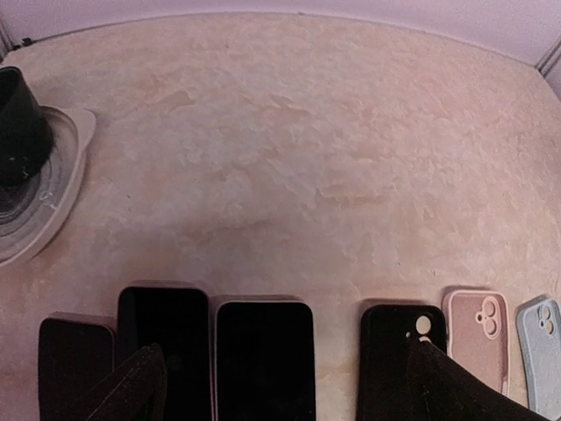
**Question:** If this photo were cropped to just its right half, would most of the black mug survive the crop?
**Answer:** no

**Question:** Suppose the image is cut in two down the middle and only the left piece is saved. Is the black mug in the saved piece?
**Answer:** yes

